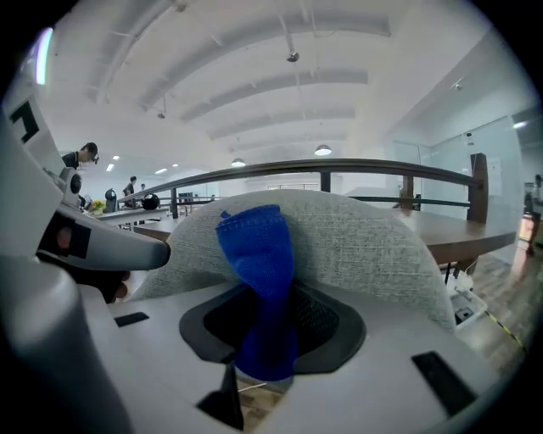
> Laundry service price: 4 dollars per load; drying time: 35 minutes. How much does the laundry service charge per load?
The laundry service charges 4 dollars per load.
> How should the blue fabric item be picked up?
Pinch it gently near its upper edge and lift it slowly so it doesn't snag.
> Depth estimate for the spot at (270,109), please. In m, please.
3.38
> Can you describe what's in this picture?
A wide-angle view shows a blue fabric item in front of a rounded grey surface, with robot parts nearby and people in the background of a bright white room.
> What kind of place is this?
A bright indoor workspace
> how far between the blue cloth at (260,279) and the spot at (354,111)
In m, please.
5.19
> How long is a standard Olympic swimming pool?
A standard Olympic swimming pool is 50 metres long.
